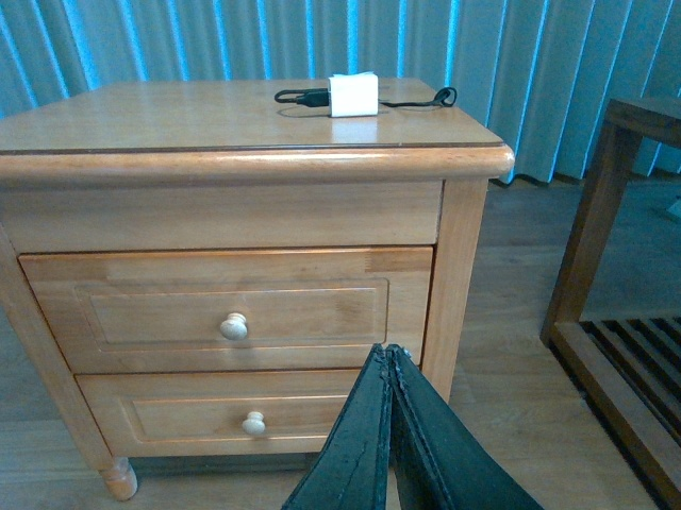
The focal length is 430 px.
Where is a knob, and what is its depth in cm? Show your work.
Location: (235, 328)
Edges: (234, 312), (234, 340)
Size in the image = 340 − 312 = 28 px
True size ≈ 2.6 cm
Depth = focal length × true size ÷ size in the image = 430 × 2.6 ÷ 28 = 39.9 cm
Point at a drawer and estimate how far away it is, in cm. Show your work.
Location: (123, 312)
Edges: (45, 314), (426, 306)
Size in the image = √((426 − 45)² + (314 − 306)²) = 381 px
True size ≈ 37.0 cm
Depth = focal length × true size ÷ size in the image = 430 × 37.0 ÷ 381 = 41.8 cm
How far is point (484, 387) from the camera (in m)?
0.759
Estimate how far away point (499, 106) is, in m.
1.488
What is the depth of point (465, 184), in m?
0.353
